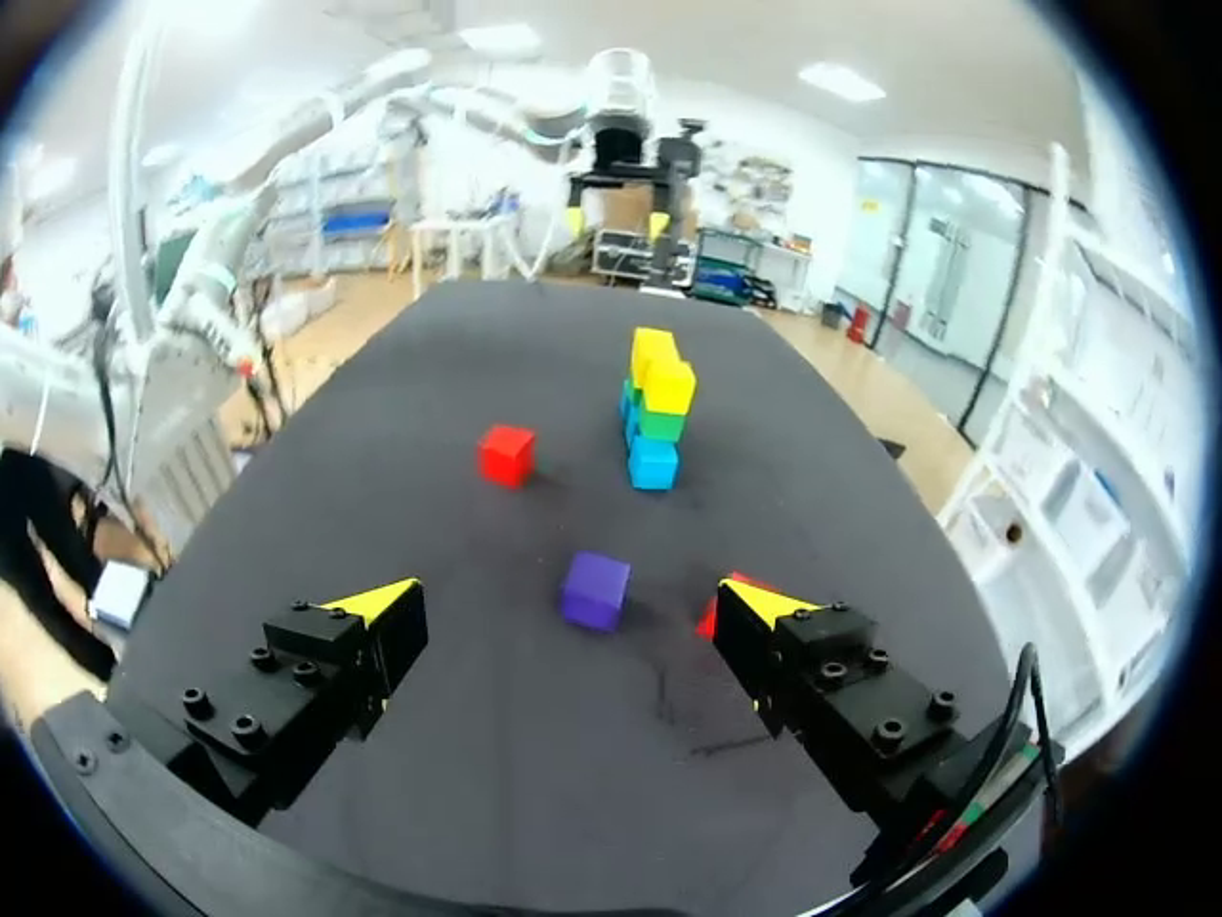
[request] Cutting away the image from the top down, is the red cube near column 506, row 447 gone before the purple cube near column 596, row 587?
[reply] Yes
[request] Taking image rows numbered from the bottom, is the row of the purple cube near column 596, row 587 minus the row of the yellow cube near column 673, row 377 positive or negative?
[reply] Negative
